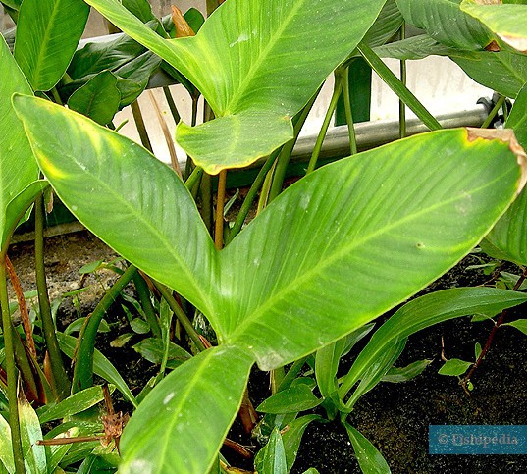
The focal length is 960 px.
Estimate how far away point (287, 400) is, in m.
0.721
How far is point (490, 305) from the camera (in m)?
0.686
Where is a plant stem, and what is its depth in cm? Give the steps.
Location: (46, 306)
Opposite edges: (36, 198), (60, 398)
Size in pixels = √((60 − 36)² + (398 − 198)²) = 201 px
Real size ≈ 16.0 cm
Depth = focal length × real size / size in pixels = 960 × 16.0 / 201 = 76.4 cm
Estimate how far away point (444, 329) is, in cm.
90.9
